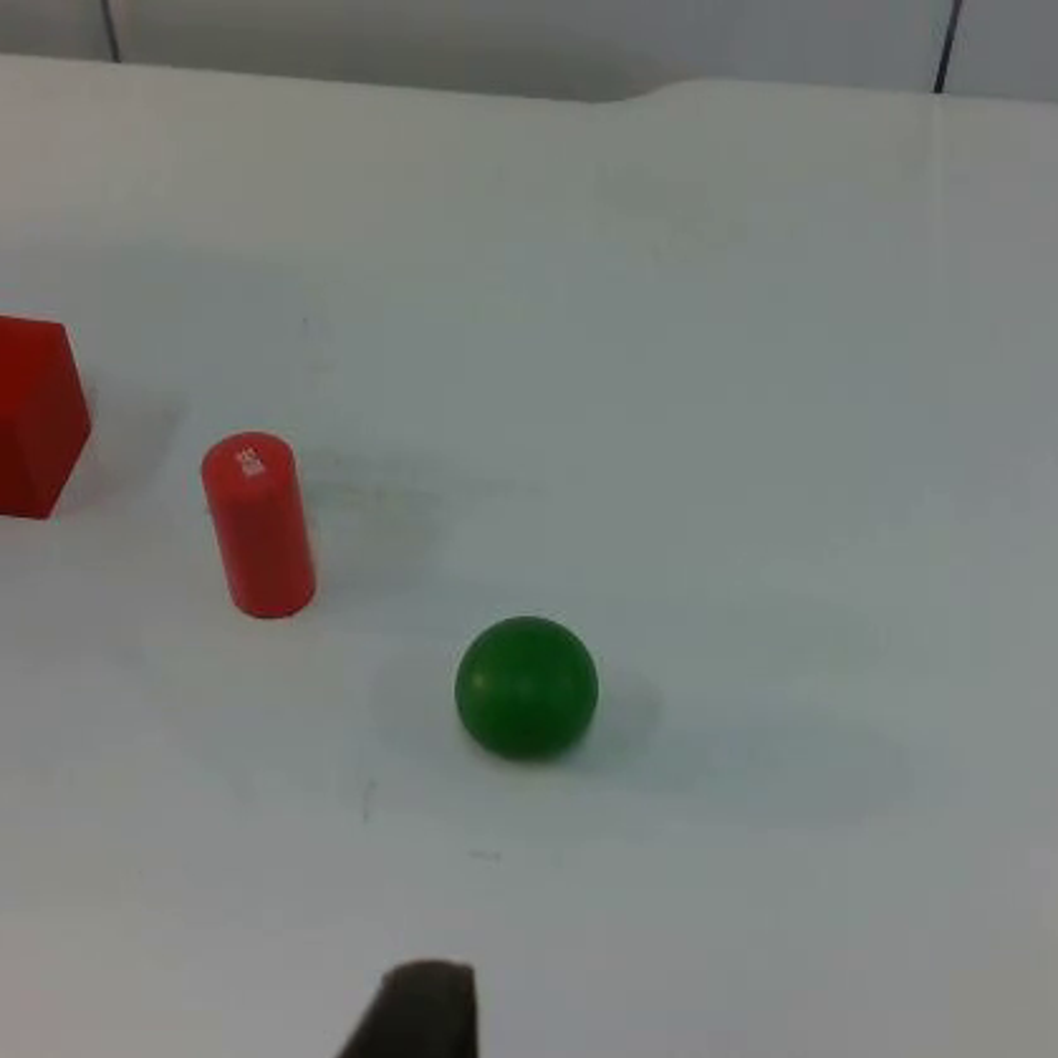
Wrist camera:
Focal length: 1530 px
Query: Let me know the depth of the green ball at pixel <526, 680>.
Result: Close to 452 mm.
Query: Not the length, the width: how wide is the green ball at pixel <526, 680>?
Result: It's about 42 mm across.
